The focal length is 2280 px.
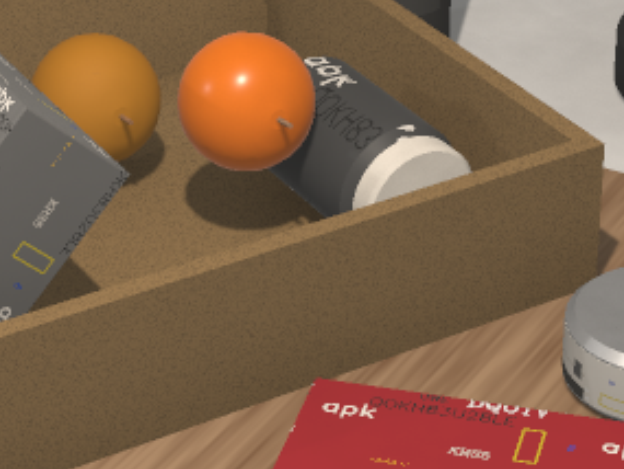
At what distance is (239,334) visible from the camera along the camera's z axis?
0.962 m

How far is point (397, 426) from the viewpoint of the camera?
3.111 ft

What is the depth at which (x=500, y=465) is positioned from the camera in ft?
3.031

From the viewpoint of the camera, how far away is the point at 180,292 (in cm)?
93.5

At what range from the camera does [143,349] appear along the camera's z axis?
36.93 inches

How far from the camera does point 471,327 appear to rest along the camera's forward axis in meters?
1.033

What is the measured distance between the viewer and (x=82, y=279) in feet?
3.505

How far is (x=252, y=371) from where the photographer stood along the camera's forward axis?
975 mm

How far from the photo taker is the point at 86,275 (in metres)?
1.072
